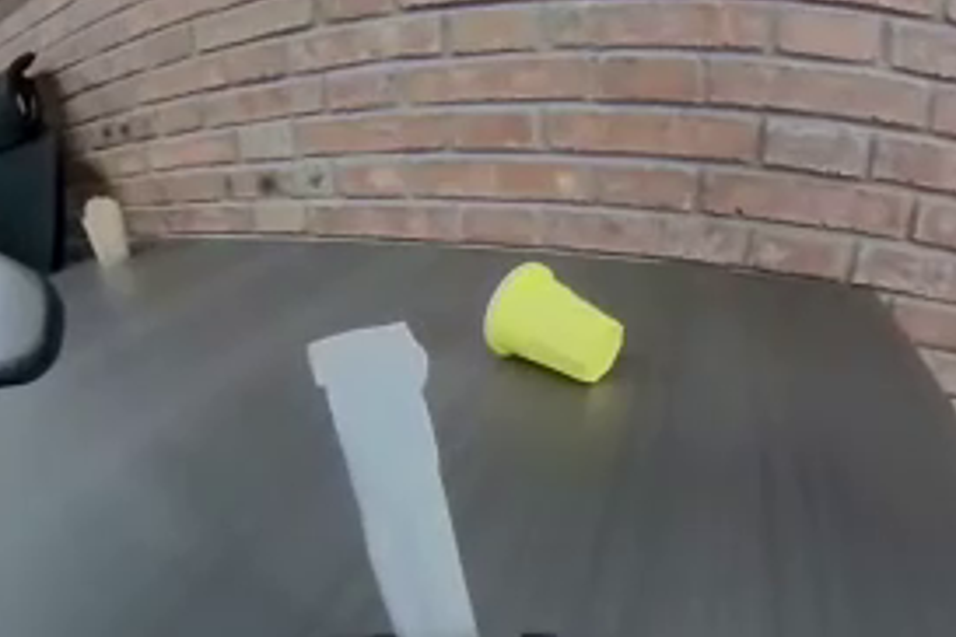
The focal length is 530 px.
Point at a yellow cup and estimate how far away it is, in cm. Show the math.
Location: (534, 320)
Opposite edges: (491, 299), (621, 342)
Size in the image = sqrt((621 - 491)^2 + (342 - 299)^2) = 137 px
Physical size: about 9.1 cm
Distance from the camera = focal length * physical size / size in the image = 530 * 9.1 / 137 = 35.2 cm
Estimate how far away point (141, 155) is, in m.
0.816
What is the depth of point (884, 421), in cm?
29.5
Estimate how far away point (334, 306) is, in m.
0.516
